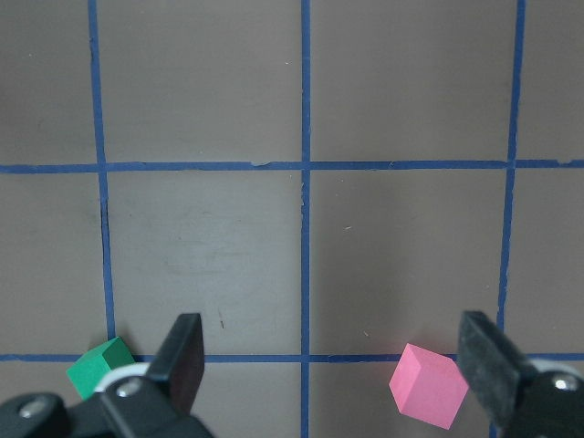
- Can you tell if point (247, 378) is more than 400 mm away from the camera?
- yes
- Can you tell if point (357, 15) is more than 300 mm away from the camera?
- yes
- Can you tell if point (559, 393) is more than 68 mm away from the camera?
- yes
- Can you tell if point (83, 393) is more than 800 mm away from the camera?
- no
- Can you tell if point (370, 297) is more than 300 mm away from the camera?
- yes
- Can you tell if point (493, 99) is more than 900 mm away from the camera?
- no
